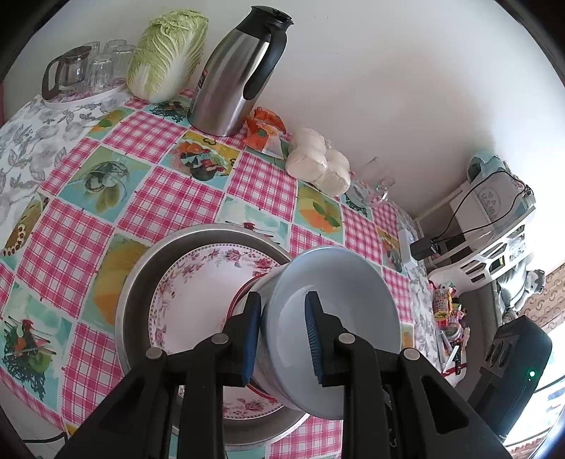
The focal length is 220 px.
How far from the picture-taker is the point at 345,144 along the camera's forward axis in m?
0.56

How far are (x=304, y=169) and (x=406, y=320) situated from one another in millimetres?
409

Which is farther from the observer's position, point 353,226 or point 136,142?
point 353,226

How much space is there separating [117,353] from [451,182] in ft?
3.10

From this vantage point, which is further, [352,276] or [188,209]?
[188,209]

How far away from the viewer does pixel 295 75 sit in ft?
1.35

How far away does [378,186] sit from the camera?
452mm

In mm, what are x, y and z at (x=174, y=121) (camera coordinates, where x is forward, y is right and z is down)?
(339, -210, -237)

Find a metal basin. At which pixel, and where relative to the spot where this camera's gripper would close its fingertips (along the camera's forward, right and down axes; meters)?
(141,275), offset (0.022, -0.117, -0.007)

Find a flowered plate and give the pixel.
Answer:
(198, 282)

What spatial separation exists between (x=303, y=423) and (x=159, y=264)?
0.26 m

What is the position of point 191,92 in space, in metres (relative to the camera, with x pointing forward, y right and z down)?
(0.409, -0.224, -0.373)

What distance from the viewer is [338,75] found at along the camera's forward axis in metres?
0.40

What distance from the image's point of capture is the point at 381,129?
0.51 meters

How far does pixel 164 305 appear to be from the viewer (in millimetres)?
166

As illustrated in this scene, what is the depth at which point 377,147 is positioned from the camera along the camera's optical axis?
1.826 ft

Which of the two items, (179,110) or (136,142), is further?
(179,110)

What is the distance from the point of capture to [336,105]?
0.47 m

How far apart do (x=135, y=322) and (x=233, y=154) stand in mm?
332
